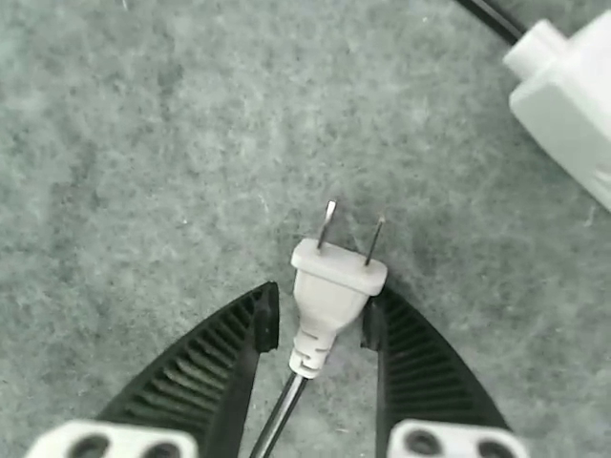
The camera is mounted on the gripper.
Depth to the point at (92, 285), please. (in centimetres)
Approx. 13.5 centimetres
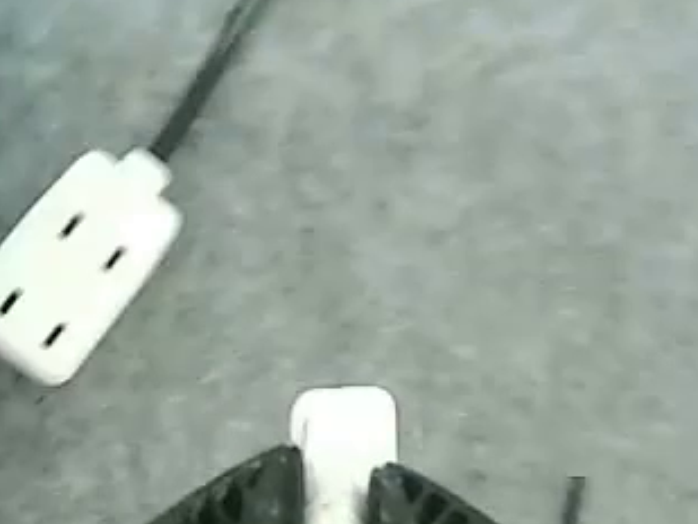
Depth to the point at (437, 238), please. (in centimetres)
Approx. 29.6 centimetres
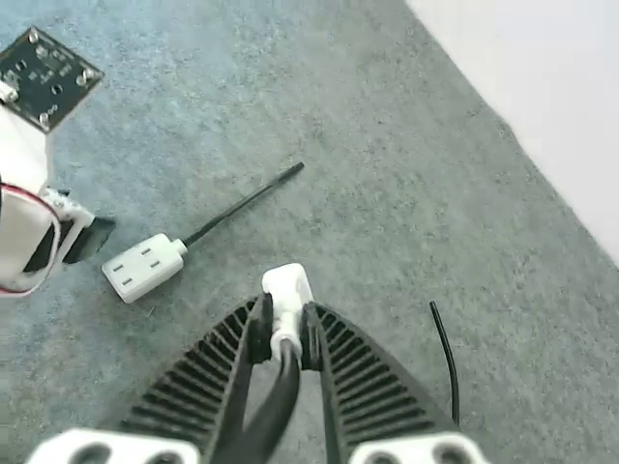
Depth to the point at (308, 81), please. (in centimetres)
Approx. 43.8 centimetres
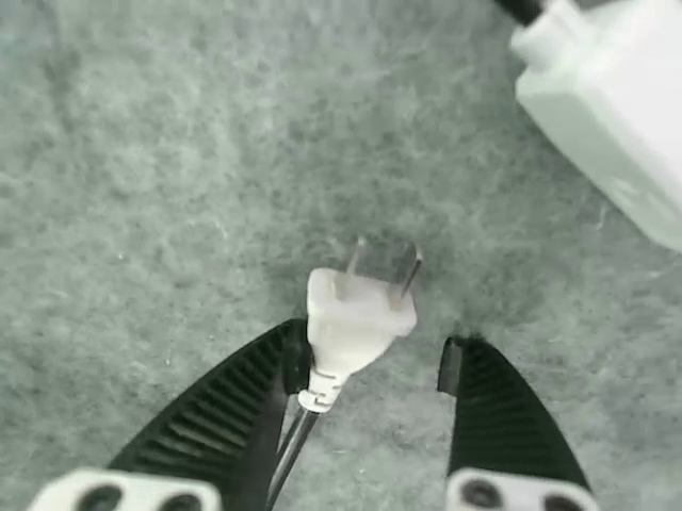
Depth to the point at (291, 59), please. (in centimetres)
Approx. 9.3 centimetres
